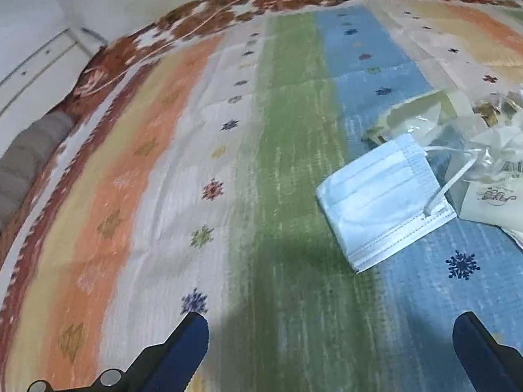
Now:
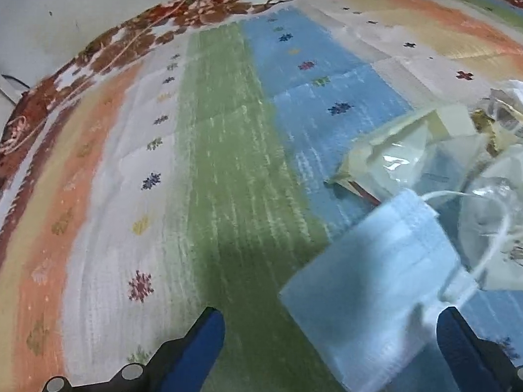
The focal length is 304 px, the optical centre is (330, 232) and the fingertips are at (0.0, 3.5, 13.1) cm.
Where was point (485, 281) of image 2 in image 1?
[461, 211]
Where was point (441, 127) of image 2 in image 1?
[451, 108]
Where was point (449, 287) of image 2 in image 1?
[430, 205]
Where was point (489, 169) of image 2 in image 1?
[476, 136]
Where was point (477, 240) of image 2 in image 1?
[459, 183]
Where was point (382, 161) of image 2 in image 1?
[404, 126]
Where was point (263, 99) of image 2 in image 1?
[327, 78]
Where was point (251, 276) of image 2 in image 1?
[299, 188]
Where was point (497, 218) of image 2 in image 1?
[474, 167]
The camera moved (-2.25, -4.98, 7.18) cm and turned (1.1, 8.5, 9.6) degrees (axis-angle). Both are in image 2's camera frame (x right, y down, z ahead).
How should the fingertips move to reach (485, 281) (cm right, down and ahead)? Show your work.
Match in image 1: (461, 211)
Lens distortion: too large to triangulate
Estimated depth ≈ 14.7 cm
Right of the camera ≈ 8.3 cm
Down from the camera ≈ 2.6 cm
Offset = (right, down, depth) - fingertips = (8.3, 2.6, 14.7) - (0.0, 3.5, 13.1) = (8.3, -0.9, 1.6) cm
If I closed now, would that point be between the fingertips? no
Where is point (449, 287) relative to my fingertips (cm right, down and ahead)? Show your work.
Match in image 1: (430, 205)
Lens distortion: small
With the camera's turn undone = (430, 205) rotated by (-1.1, -8.5, -9.6) degrees = (377, 200)
Shift in y = 200 - 287 = -87 px
Pixels from centre = 200 - 232 = -32 px
Depth = (focal length · move down - pixels from centre · move ahead) / shift = (304 · (-4.98) - (-32) · 7.18) / (-87) = (-1513.92 - (-229.76)) / (-87) = -1284.16 / (-87) = 14.8 cm
Right of the camera ≈ 6.2 cm
Down from the camera ≈ 2.9 cm
Offset = (right, down, depth) - fingertips = (6.2, 2.9, 14.8) - (0.0, 3.5, 13.1) = (6.2, -0.6, 1.7) cm
If I closed now, would that point be between the fingertips? no
